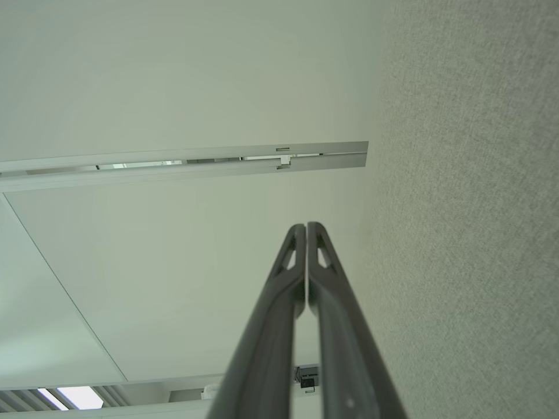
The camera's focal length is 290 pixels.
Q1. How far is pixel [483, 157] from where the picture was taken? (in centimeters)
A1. 16.3 centimetres

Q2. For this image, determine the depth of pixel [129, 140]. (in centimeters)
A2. 73.1 centimetres

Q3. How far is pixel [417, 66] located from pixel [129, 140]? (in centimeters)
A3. 69.4 centimetres

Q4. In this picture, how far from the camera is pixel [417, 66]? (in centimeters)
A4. 23.8 centimetres

